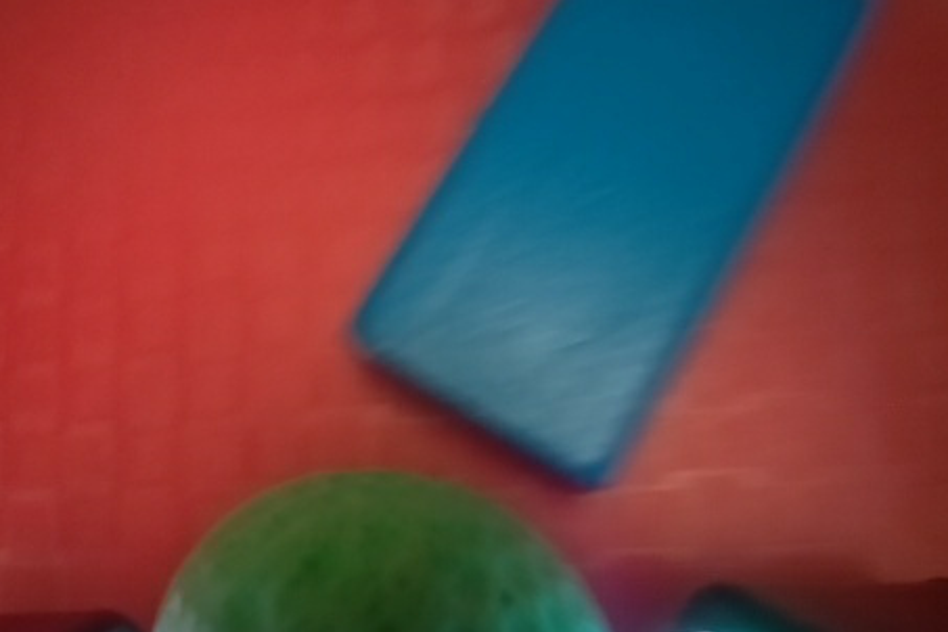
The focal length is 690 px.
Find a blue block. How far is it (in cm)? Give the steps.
Pixel: (618, 231)
Edges: (492, 101), (743, 244)
Apparent size = √((743 − 492)² + (244 − 101)²) = 289 px
Actual size ≈ 3.5 cm
Depth = focal length × actual size / apparent size = 690 × 3.5 / 289 = 8.4 cm
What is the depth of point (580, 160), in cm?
8.4
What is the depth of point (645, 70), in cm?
8.5
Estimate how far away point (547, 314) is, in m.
0.08
